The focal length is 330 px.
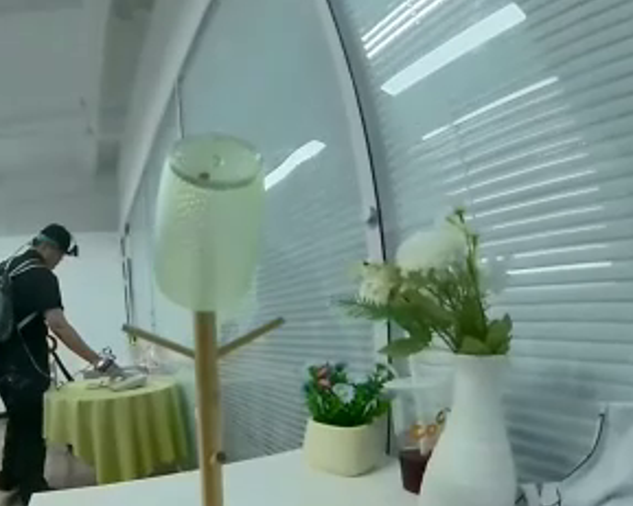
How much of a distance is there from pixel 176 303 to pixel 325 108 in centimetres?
68.2

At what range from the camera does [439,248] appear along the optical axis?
1.062 feet

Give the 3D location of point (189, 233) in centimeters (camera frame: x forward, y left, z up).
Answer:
(17.9, 6.8, 1.3)

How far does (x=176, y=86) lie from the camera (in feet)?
5.630

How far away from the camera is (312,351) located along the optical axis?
30.35 inches

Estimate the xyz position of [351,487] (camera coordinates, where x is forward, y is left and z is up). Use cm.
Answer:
(41.5, -7.3, -32.8)

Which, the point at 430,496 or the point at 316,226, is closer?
the point at 430,496

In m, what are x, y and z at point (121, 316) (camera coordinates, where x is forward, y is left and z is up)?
(3.573, 2.378, -0.685)

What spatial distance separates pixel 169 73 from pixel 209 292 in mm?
2015

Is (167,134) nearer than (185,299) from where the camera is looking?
No

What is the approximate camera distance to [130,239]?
322.9 cm

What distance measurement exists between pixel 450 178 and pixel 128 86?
10.859 ft

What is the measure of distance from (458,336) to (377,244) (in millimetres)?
312

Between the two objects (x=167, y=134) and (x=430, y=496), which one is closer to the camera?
(x=430, y=496)

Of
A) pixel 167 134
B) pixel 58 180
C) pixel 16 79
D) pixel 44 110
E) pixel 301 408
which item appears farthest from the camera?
pixel 58 180

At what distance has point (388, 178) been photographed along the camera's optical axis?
648 millimetres

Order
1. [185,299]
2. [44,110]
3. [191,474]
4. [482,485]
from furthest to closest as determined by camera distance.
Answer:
[44,110], [191,474], [482,485], [185,299]

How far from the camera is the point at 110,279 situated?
3638mm

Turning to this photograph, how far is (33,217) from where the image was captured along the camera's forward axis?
3.310 m

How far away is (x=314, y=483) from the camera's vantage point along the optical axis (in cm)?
42.6

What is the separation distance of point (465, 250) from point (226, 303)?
23.9 centimetres

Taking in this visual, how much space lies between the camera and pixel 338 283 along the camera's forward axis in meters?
0.724

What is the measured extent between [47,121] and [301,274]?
3.586 m
